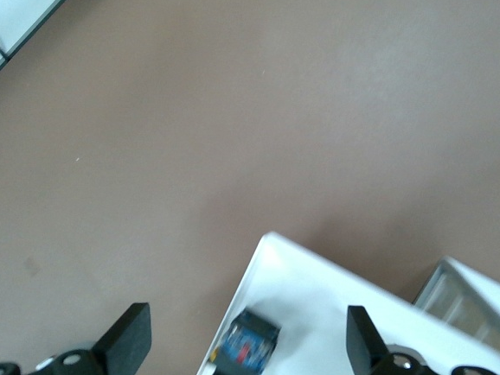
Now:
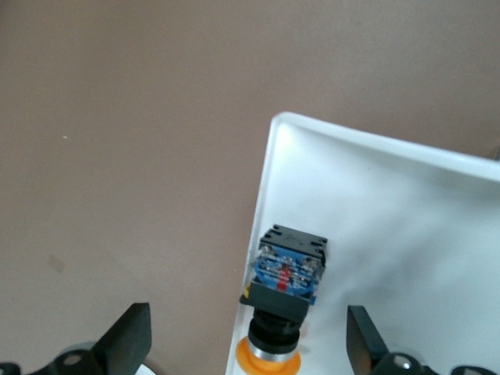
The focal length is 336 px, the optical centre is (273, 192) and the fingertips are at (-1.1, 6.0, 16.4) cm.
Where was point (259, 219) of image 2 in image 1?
[236, 302]
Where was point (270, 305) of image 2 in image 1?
[228, 371]
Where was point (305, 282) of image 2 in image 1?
[258, 359]
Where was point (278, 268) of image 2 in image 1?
[242, 344]
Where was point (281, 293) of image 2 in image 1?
[238, 365]
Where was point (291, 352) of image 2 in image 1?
out of view
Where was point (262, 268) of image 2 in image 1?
[230, 341]
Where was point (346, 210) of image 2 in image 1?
[299, 308]
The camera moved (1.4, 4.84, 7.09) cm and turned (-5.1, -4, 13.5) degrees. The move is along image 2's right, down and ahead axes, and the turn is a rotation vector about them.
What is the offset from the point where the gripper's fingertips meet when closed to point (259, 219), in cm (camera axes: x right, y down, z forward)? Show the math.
In image 1: (236, 302)
Lens distortion: small
With the camera's turn undone = (236, 302) rotated by (5.1, 4, -13.5) degrees = (282, 272)
Parallax in y = 272 − 219 = 53 px
Pixels from centre = 272 − 192 = 80 px
Depth = (focal length × move down − pixels from centre × move ahead) / parallax = (336 × 4.84 − 80 × 7.09) / 53 = (1626.24 − 567.2) / 53 = 1059.04 / 53 = 20.0 cm
Right of the camera = (x − centre x) × depth / focal length = (259 − 273) × 20.0 / 336 = -0.8 cm
Down from the camera = (y − centre y) × depth / focal length = (219 − 192) × 20.0 / 336 = 1.6 cm
From the fingertips = (right, down, depth) − fingertips = (-0.8, 1.6, 20.0) − (-1.1, 6.0, 16.4) = (0.3, -4.4, 3.6) cm
Is that point where the fingertips would close? no
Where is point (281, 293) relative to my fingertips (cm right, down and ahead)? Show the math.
In image 1: (238, 365)
Lens distortion: small, but the shift is too small to rely on once the turn is undone
Depth by eye ≈ 17.3 cm
Right of the camera = (x − centre x) × depth / focal length = (281 − 273) × 17.3 / 336 = 0.4 cm
Down from the camera = (y − centre y) × depth / focal length = (293 − 192) × 17.3 / 336 = 5.2 cm
From the fingertips = (right, down, depth) − fingertips = (0.4, 5.2, 17.3) − (-1.1, 6.0, 16.4) = (1.5, -0.8, 0.9) cm
Is that point where the fingertips would close? maybe
